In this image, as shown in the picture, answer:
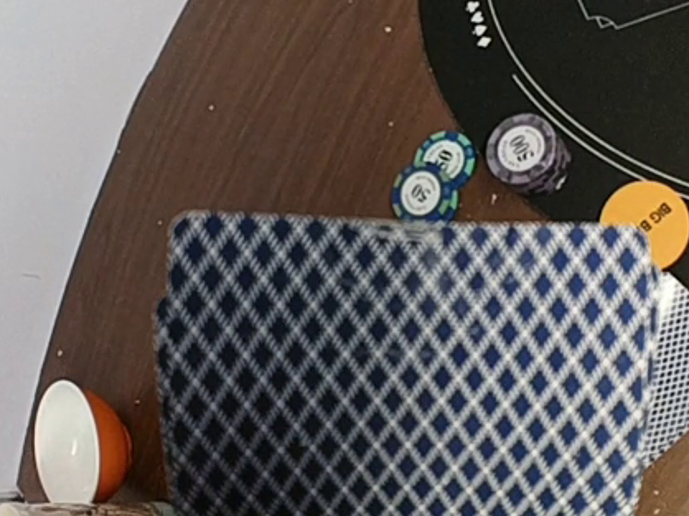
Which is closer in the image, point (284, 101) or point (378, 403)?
point (378, 403)

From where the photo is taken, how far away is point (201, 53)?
1.658 feet

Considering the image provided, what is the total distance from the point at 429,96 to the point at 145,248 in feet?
0.950

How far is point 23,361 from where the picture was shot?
56.5cm

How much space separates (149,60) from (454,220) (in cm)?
41.4

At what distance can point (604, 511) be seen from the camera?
0.188 ft

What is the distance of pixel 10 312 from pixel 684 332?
2.022 feet

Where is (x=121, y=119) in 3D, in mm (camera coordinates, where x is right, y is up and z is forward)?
(-246, 149, 563)

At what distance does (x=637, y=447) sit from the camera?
2.24 inches

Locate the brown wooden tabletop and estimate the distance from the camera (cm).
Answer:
(302,84), 41.5 cm

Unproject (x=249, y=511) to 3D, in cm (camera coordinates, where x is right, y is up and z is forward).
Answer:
(-1.2, -3.2, 6.4)

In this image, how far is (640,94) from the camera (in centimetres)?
26.8

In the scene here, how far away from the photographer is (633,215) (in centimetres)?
25.7

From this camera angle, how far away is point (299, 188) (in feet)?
1.291

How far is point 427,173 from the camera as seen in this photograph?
32.6 cm

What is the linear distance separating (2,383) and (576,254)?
2.186 ft

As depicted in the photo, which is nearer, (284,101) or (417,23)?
(417,23)

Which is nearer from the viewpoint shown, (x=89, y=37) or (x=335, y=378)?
(x=335, y=378)
